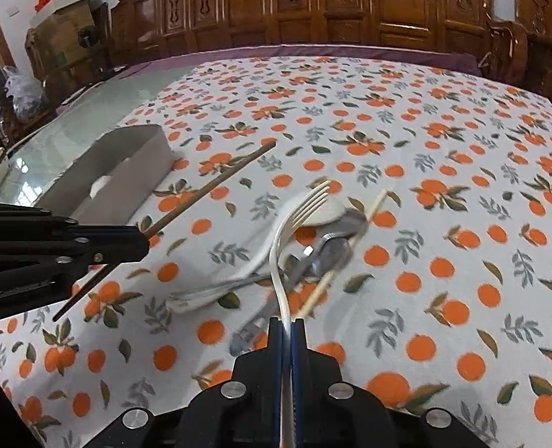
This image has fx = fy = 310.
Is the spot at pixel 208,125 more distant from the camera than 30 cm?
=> Yes.
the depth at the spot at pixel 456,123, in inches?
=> I'd estimate 14.6 in.
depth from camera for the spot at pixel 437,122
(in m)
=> Looks like 0.377 m.
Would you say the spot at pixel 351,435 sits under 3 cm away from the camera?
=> No.
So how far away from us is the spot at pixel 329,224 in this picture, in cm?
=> Roughly 25.4 cm.
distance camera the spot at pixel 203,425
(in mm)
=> That's 62 mm.
